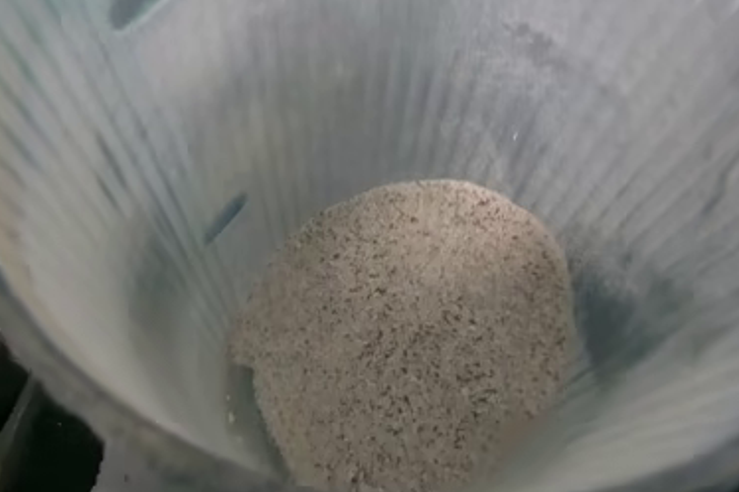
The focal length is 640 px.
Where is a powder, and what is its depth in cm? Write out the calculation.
Position in the image: (404, 328)
Edge pixels: (269, 432), (554, 242)
Size in the image = sqrt((554 - 269)^2 + (432 - 242)^2) = 343 px
Actual size ≈ 8.4 cm
Distance = focal length * actual size / size in the image = 640 * 8.4 / 343 = 15.7 cm
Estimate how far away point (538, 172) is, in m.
0.156
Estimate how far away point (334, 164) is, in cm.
16.4
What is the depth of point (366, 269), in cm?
16.1
